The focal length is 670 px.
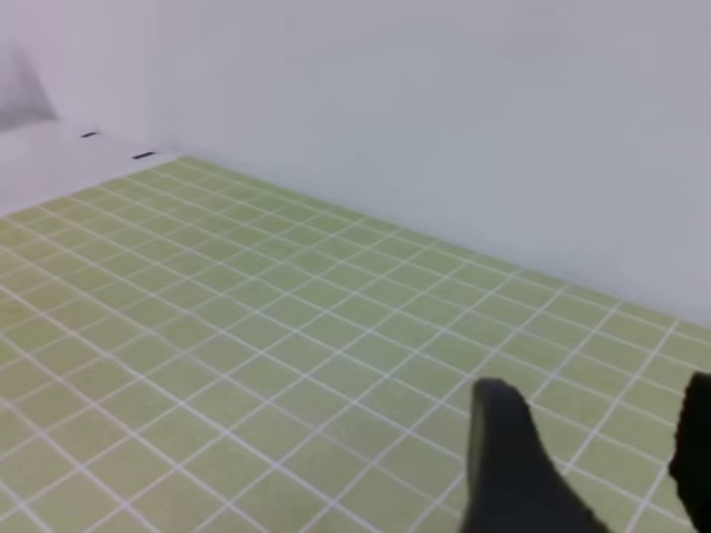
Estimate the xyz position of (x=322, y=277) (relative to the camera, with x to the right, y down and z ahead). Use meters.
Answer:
(-0.020, -0.008, 0.634)

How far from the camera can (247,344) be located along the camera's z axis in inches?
21.19

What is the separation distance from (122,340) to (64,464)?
13.7 centimetres

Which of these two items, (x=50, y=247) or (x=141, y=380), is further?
(x=50, y=247)

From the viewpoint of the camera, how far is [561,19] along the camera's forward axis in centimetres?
53.4

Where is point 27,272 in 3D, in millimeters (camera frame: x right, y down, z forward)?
(-300, -12, 645)

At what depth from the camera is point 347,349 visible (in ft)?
1.746

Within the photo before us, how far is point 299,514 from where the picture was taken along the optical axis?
1.282ft

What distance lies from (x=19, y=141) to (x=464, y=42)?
2.364 feet

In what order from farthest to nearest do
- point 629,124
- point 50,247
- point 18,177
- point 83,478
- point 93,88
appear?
point 93,88 > point 18,177 > point 50,247 > point 629,124 > point 83,478

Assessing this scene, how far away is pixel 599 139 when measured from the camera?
1.828ft

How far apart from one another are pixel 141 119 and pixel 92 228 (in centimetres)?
29.5

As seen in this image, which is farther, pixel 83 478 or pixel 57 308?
pixel 57 308

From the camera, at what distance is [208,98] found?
856mm

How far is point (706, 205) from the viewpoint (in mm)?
527

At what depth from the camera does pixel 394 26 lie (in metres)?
0.633

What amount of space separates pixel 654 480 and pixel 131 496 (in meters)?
0.315

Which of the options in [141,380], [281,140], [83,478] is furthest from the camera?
[281,140]

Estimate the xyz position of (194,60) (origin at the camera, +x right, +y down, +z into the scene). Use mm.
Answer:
(-185, -280, 845)

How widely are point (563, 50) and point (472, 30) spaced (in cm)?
8.3

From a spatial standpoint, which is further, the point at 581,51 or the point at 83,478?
the point at 581,51

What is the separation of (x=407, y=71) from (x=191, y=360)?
1.115 ft

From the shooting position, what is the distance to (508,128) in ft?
1.981
